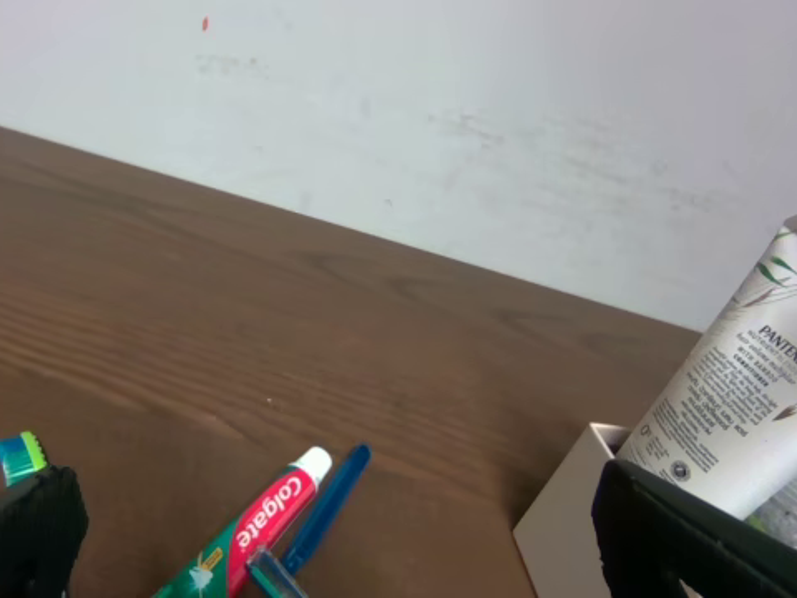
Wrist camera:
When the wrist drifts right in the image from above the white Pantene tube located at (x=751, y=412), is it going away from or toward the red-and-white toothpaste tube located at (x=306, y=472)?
away from
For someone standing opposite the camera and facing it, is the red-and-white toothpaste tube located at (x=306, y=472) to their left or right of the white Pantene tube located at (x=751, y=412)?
right
